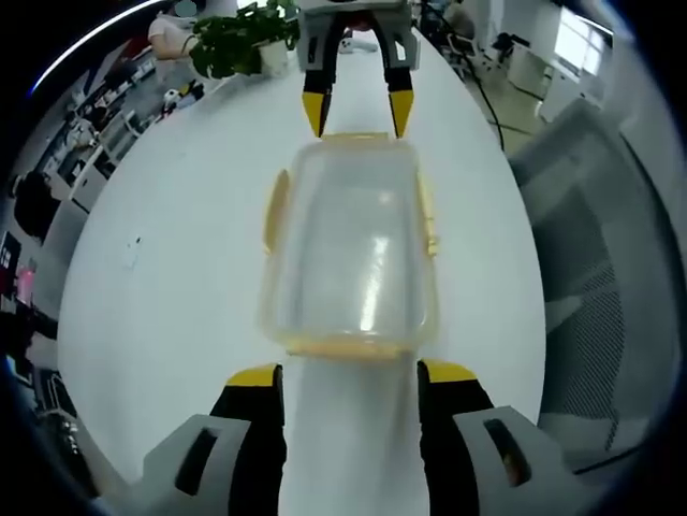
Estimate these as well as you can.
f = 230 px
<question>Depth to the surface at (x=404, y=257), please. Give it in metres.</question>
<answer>0.213m</answer>
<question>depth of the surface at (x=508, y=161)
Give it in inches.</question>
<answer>10.4in</answer>
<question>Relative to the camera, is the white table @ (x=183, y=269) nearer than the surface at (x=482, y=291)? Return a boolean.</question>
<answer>false</answer>
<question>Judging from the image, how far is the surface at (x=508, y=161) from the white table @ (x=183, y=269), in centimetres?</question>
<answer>48.4cm</answer>
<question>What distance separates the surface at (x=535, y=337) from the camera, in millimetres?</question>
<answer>164mm</answer>
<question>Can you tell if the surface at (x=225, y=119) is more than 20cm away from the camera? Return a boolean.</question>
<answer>true</answer>
